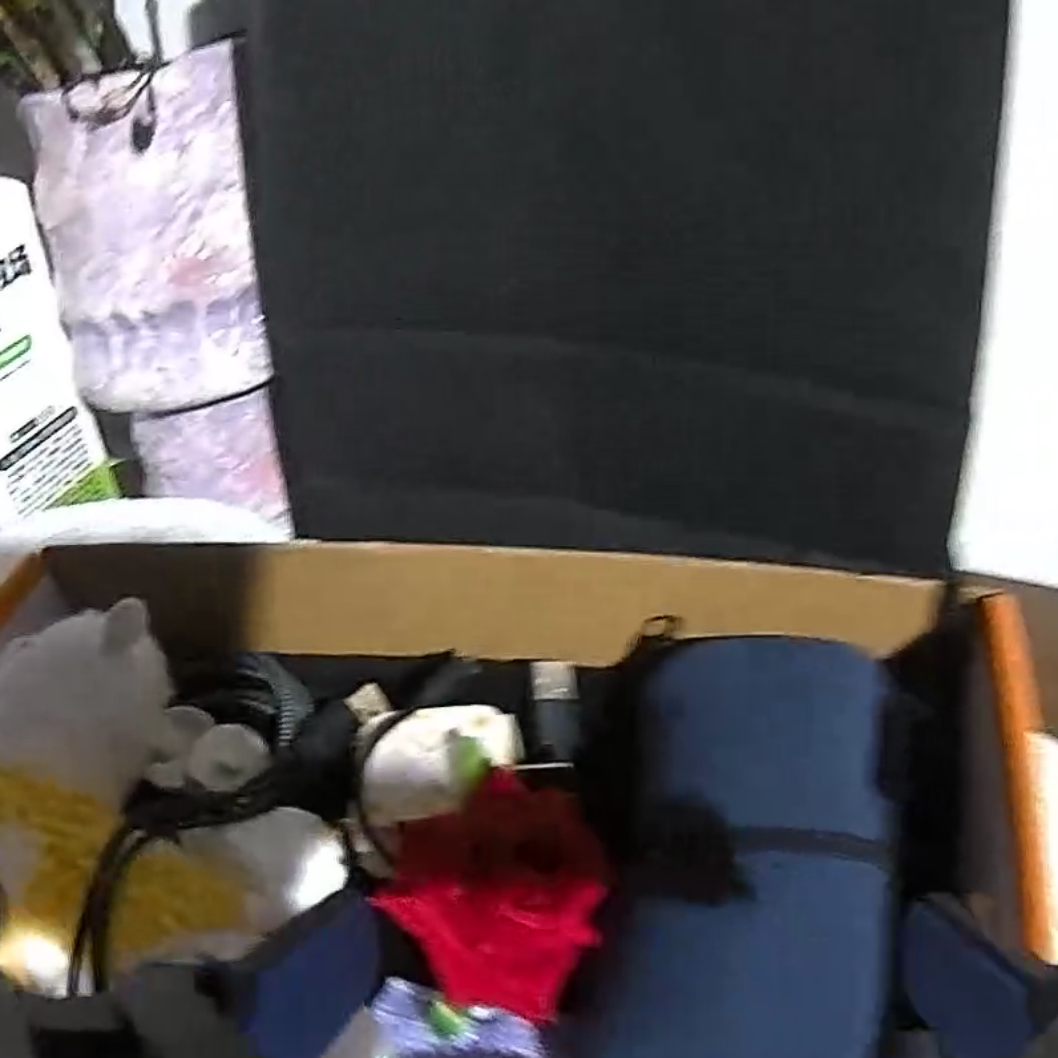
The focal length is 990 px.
To list the red flower at pixel 496,888 ahead of the yellow-white plush toy when naming things across the image from one edge to the other, which edge, left or right, do you begin at?
Right.
Would the claim 'the red flower at pixel 496,888 sits to the left of the yellow-white plush toy from the camera's view' be a mistake?
Yes.
